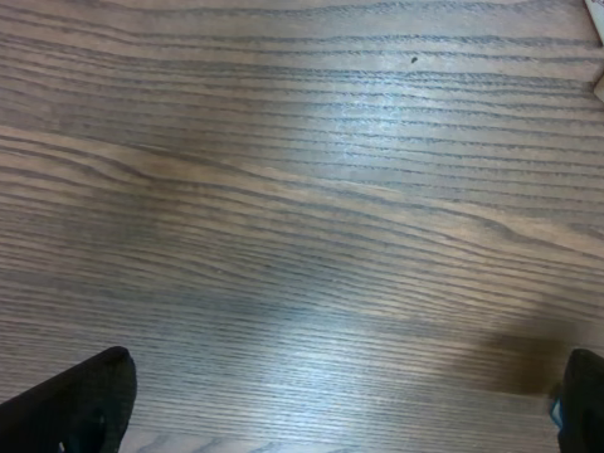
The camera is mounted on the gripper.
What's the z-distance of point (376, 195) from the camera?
Approximately 21.4cm.

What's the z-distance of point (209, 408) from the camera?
Approximately 24.2cm.

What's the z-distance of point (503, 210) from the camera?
Approximately 21.7cm.

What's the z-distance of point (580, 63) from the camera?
Approximately 19.9cm.

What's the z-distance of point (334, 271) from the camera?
Approximately 22.3cm.

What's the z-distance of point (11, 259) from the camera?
Approximately 21.8cm.

